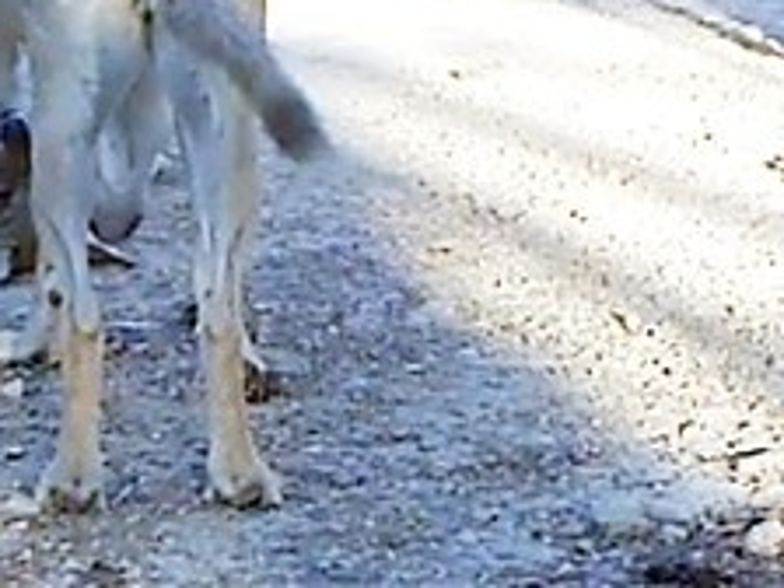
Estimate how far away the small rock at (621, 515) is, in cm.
623.4
